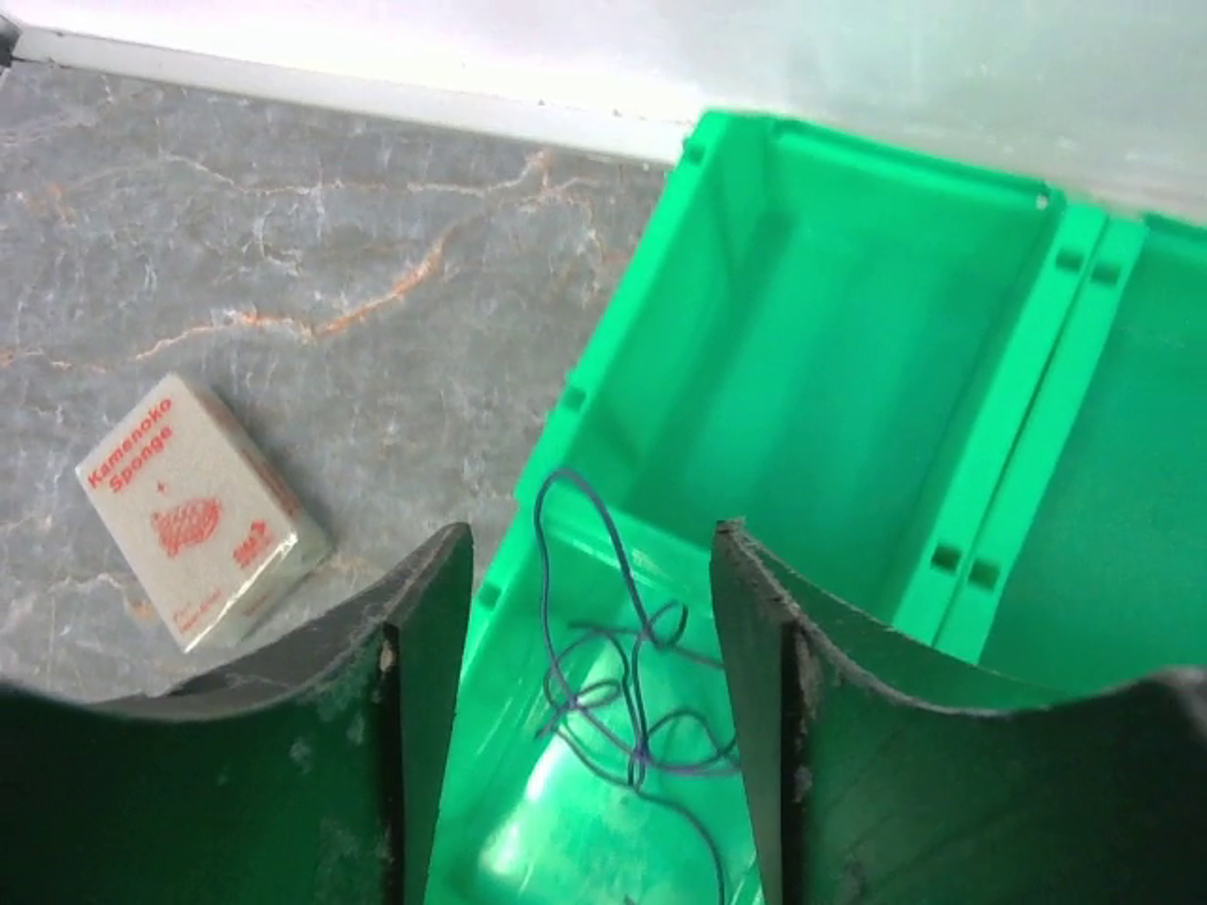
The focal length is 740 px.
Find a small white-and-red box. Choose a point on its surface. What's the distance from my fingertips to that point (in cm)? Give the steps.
Where the fingertips would meet: pixel (589, 544), depth ≈ 14.9 cm
Small white-and-red box: pixel (215, 538), depth ≈ 31.3 cm
Ahead = object depth - fingertip depth = 31.3 - 14.9 = 16.4 cm
Right of the fingertips ≈ -16.2 cm
Down from the fingertips ≈ 1.8 cm
Total distance = sqrt(ahead^2 + right^2 + down^2) = sqrt(16.4^2 + (-16.2)^2 + 1.8^2) = 23.1 cm
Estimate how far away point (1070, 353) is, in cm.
19.4
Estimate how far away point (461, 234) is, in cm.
34.7
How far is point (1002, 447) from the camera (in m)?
0.191
